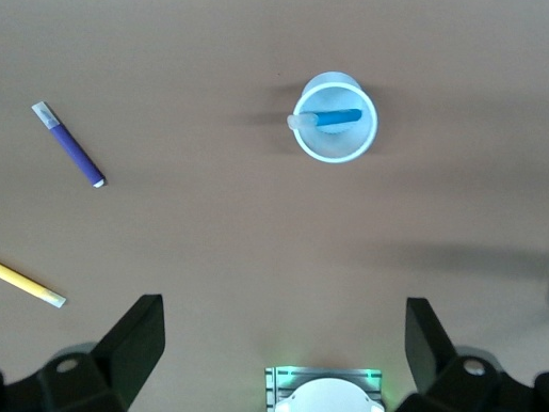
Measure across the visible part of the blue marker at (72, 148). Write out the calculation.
Actual size ≈ 13.4 cm
Opposite edges: (37, 103), (102, 185)
Size in the image = sqrt((102 - 37)^2 + (185 - 103)^2) = 105 px
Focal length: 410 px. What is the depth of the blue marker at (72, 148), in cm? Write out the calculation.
Distance from the camera = focal length * actual size / size in the image = 410 * 13.4 / 105 = 52.3 cm
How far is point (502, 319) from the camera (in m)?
0.65
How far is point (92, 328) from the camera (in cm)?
67.0
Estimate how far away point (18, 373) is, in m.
0.71
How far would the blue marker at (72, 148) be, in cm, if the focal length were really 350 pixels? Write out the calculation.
Distance from the camera = focal length * actual size / size in the image = 350 * 13.4 / 105 = 44.7 cm
